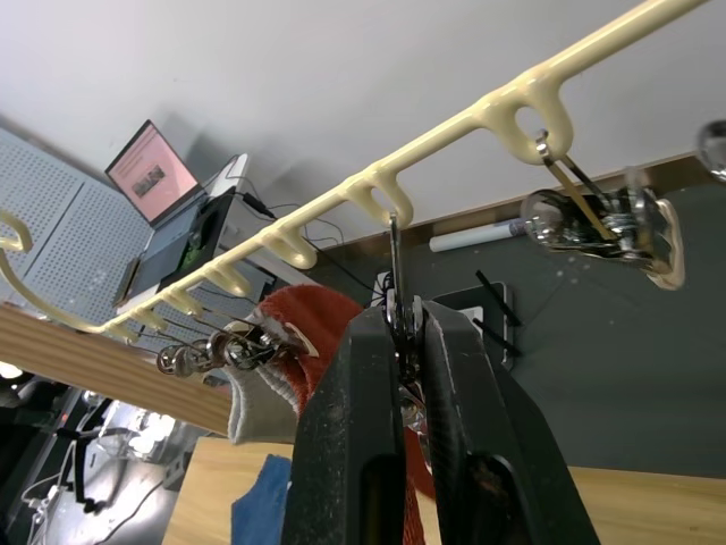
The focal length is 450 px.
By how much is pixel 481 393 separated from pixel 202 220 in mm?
1196

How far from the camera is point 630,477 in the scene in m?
0.27

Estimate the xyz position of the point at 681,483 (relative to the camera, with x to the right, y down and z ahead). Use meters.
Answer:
(0.186, 0.126, 0.257)

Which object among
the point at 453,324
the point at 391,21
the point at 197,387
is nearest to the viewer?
the point at 453,324

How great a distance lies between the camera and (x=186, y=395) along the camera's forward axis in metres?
0.52

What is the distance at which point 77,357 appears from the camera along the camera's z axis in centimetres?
45.6

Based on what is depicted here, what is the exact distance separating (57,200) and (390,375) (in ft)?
6.16

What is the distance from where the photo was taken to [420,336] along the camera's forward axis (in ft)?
0.31

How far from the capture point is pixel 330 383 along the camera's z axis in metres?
0.07

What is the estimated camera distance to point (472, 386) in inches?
2.72

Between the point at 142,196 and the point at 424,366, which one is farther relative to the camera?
the point at 142,196

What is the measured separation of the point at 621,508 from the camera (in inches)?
10.71

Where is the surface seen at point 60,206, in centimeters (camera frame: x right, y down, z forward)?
(-109.0, -22.4, 156.7)

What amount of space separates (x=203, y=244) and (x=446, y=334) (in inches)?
43.56

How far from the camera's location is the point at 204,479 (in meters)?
0.57

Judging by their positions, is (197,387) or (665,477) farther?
(197,387)

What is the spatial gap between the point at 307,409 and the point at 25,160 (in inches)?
75.23
